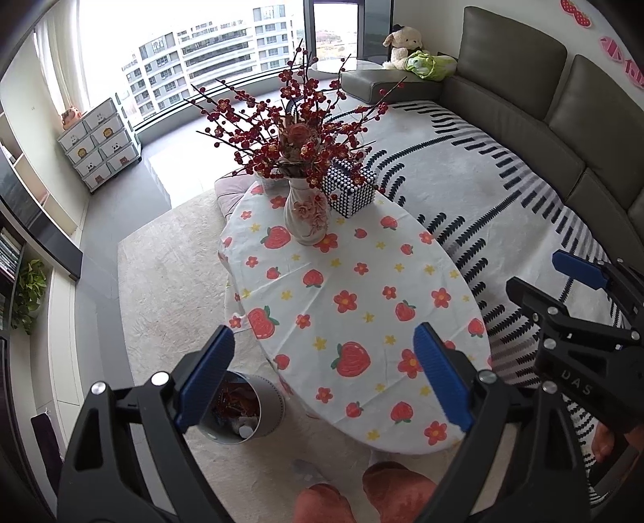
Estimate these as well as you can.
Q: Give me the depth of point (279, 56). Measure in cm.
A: About 220.4 cm from the camera.
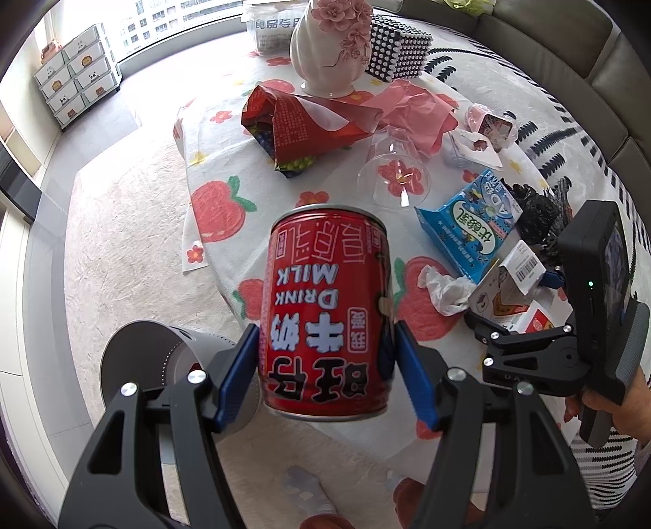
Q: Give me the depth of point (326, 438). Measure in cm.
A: About 48.4 cm from the camera.
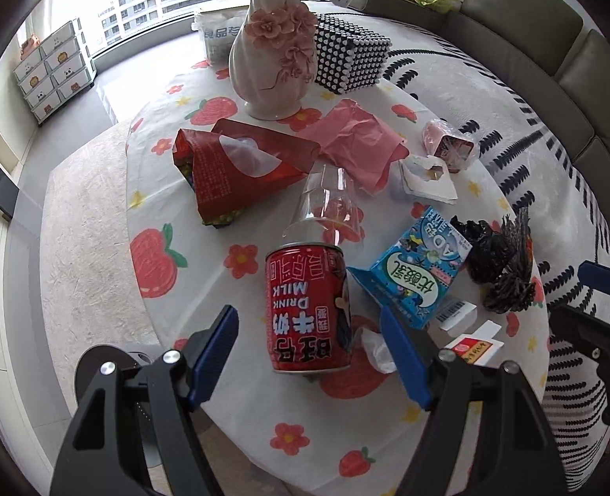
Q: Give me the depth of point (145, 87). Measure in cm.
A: About 100.7 cm from the camera.
